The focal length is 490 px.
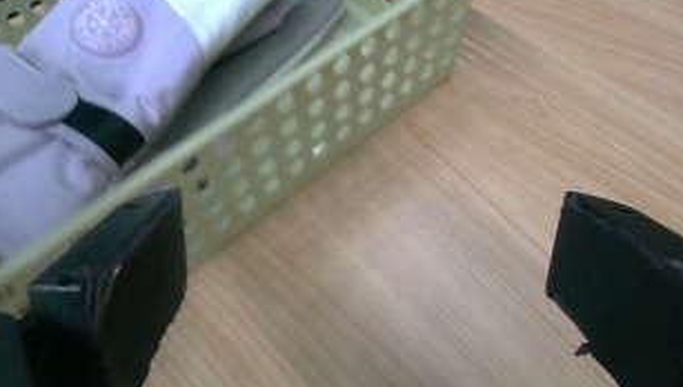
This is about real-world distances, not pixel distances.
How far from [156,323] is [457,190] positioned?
7.56 inches

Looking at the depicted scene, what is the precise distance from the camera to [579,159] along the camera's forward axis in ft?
0.83

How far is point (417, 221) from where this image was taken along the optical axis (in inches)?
9.35

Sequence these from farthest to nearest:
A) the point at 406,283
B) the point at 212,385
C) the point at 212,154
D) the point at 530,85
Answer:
1. the point at 530,85
2. the point at 406,283
3. the point at 212,385
4. the point at 212,154

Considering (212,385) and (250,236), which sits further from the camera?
(250,236)

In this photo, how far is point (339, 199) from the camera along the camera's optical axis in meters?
0.25

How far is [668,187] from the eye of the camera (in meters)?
0.24

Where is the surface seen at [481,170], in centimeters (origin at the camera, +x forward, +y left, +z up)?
(25.2, -7.2, 1.2)

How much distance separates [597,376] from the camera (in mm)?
197

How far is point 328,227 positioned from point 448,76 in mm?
119

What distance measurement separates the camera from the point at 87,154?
0.19 meters

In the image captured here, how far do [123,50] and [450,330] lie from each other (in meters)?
0.19

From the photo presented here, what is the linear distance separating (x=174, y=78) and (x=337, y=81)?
2.85 inches

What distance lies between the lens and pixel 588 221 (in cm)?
8.5

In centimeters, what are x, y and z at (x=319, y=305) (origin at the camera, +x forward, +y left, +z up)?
(21.7, 1.0, -5.0)

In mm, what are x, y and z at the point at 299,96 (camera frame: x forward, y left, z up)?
(193, 17, 39)

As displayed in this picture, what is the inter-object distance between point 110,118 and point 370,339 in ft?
0.47

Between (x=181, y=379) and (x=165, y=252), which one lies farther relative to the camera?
(x=181, y=379)

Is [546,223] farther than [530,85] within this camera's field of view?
No

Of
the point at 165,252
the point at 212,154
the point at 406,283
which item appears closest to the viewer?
the point at 165,252

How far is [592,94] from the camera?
0.28 metres

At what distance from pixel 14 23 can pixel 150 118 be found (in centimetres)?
15.7

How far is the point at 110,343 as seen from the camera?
0.06 m
